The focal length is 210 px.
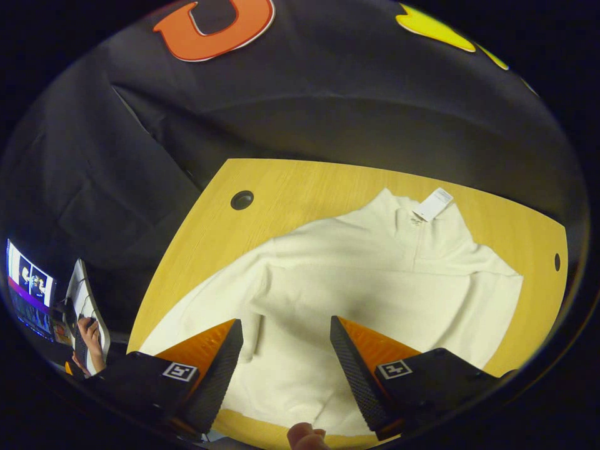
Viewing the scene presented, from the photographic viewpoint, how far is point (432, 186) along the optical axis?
0.347m

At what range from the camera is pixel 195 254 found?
378 mm

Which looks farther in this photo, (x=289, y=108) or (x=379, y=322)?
(x=289, y=108)

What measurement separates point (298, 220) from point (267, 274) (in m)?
0.126

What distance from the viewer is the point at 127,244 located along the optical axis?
0.599 metres

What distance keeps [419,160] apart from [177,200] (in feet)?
2.355

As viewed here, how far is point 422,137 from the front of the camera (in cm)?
28.2

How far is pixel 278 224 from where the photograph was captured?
14.68 inches

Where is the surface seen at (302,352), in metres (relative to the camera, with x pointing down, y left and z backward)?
(0.204, -0.007, -0.229)

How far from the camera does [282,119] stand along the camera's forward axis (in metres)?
0.349

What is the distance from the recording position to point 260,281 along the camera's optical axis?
11.66 inches

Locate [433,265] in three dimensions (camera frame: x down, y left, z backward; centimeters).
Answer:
(7.0, -21.0, -25.6)

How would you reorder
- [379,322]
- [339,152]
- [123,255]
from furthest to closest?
[123,255] > [339,152] > [379,322]

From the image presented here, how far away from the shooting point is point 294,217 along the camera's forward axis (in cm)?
37.3

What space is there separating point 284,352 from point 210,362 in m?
0.211

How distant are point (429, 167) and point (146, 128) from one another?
74.1cm

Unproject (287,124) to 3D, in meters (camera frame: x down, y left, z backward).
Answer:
(-0.232, 0.021, -0.358)

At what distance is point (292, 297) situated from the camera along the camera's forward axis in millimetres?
280

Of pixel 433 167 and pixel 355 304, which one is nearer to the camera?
pixel 355 304

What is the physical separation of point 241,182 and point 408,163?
1.270 ft

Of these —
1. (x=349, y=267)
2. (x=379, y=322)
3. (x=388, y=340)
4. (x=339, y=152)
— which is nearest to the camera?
(x=388, y=340)

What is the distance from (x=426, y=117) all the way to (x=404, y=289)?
315 millimetres

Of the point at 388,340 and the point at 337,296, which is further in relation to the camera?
the point at 337,296
